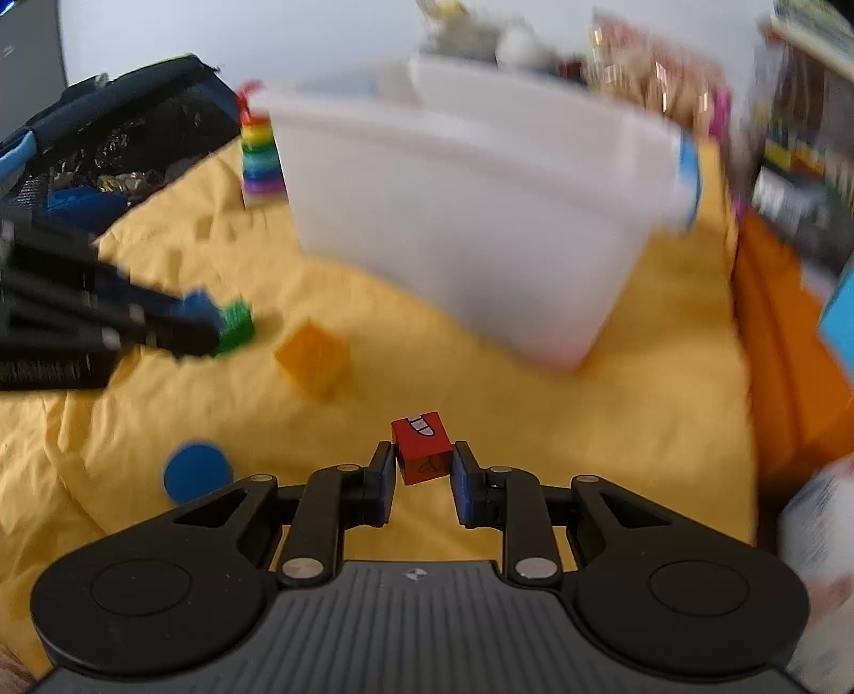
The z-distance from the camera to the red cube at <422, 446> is 4.9 in.
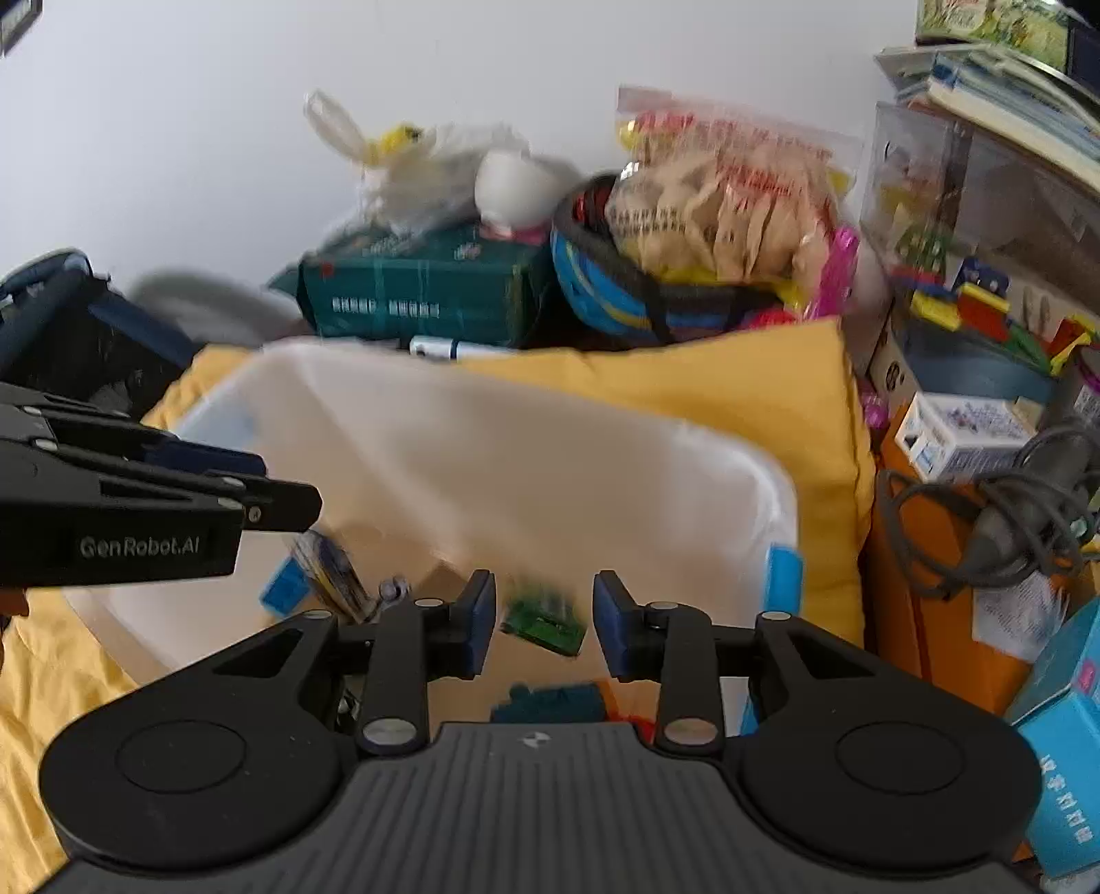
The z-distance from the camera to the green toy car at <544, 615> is 11.1 in.
